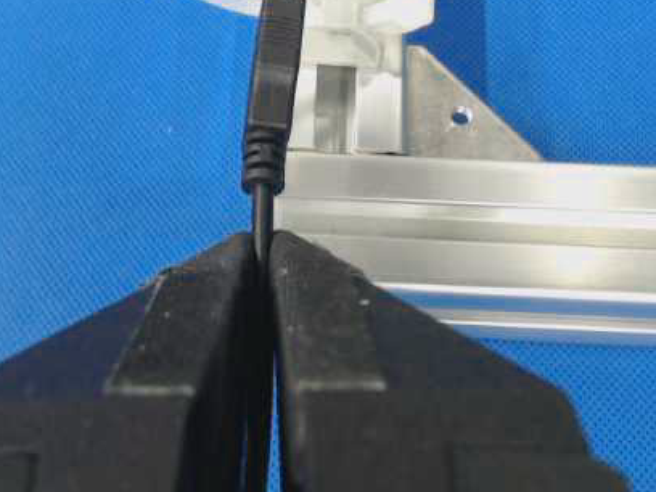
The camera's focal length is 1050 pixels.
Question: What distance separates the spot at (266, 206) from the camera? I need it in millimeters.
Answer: 158

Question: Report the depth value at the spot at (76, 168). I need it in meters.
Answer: 0.240

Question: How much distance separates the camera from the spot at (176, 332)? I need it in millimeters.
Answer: 99

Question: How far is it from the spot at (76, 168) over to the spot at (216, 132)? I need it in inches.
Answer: 1.3

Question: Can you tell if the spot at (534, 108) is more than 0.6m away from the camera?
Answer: no

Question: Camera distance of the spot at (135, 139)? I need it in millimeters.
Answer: 244

